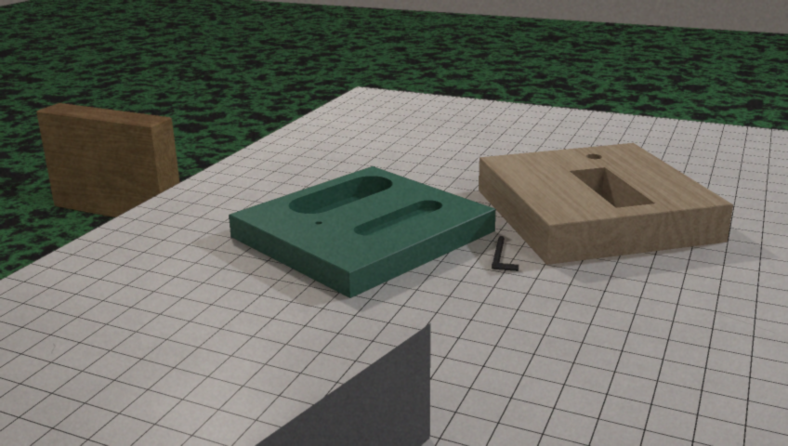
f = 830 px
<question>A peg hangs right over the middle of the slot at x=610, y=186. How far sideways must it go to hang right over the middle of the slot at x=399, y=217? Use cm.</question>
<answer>13.3</answer>
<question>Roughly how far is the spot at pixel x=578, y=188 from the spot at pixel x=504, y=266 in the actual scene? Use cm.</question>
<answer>8.4</answer>
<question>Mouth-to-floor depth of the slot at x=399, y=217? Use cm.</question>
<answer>0.5</answer>
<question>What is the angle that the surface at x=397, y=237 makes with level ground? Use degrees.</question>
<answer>0</answer>
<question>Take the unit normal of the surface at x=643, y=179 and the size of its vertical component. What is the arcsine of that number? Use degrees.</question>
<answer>90</answer>
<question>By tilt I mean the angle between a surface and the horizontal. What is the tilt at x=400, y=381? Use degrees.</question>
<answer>90</answer>
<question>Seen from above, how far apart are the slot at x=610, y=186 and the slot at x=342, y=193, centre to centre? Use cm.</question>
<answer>16.8</answer>
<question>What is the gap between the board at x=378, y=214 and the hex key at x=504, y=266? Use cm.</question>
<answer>1.0</answer>
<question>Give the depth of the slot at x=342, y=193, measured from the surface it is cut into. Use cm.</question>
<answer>1.3</answer>
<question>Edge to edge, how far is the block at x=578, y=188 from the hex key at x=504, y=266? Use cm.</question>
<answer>1.2</answer>
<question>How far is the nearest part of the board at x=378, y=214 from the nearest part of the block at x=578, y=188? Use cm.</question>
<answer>1.2</answer>
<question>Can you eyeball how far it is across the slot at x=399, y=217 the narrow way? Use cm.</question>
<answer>1.7</answer>
